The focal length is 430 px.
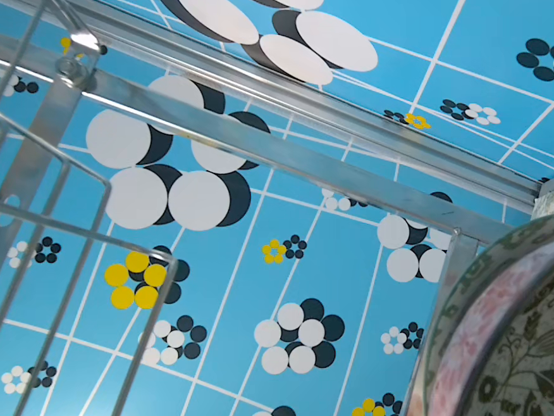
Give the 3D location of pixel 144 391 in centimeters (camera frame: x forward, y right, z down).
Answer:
(64.1, -16.6, 23.2)

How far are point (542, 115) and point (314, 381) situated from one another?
17.29 inches

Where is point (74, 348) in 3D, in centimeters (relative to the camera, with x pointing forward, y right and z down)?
(66.6, -25.0, 17.6)

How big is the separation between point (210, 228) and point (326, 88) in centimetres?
24.1

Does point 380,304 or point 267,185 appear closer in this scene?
point 380,304

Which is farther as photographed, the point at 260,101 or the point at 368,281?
the point at 260,101

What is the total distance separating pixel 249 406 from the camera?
611 mm

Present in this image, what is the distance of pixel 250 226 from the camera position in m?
0.64

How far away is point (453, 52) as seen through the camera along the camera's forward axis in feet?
1.22

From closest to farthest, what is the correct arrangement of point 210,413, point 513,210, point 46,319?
1. point 513,210
2. point 210,413
3. point 46,319

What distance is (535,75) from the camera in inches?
13.15

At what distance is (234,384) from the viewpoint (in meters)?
0.62

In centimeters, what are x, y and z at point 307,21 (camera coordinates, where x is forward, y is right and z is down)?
(45.7, 3.5, -17.4)

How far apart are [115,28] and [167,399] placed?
46.2cm

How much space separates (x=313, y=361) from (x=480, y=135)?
0.37 metres

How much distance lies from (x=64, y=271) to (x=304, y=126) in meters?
0.36

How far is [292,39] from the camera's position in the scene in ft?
1.66

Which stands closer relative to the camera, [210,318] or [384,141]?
[384,141]

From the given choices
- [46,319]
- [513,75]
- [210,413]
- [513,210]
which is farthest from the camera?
[46,319]

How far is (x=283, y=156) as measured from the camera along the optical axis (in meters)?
0.20

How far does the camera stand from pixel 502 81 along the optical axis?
36.9 cm

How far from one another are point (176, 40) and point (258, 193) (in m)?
0.21

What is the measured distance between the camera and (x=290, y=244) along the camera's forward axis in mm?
627
